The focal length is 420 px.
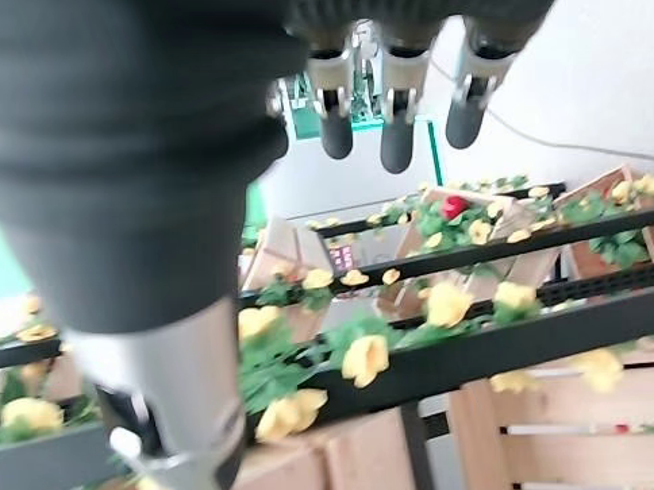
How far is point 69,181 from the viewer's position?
4.9 centimetres

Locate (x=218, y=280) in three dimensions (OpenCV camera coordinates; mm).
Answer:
(-16, 5, 64)

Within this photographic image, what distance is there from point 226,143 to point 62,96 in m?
0.017

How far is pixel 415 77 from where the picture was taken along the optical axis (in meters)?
0.156

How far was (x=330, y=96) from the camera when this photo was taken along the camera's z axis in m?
0.167

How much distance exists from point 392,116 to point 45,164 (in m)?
0.152

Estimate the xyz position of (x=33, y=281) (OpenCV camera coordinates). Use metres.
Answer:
(-0.040, 0.005, 0.060)

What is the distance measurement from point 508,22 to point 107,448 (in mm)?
226

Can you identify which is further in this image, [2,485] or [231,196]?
[2,485]

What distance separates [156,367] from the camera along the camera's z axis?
0.220 ft

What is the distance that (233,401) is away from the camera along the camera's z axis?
0.081m

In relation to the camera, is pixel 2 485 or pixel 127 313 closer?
pixel 127 313

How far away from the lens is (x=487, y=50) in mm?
132

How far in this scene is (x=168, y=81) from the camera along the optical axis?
0.046m

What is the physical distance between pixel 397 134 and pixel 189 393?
14.9 centimetres

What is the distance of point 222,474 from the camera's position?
86mm

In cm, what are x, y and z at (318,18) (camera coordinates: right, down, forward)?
(-0.1, -4.0, 7.7)

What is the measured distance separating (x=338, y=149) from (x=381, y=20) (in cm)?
11.4

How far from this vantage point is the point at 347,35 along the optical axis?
0.404ft

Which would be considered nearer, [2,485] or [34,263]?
[34,263]
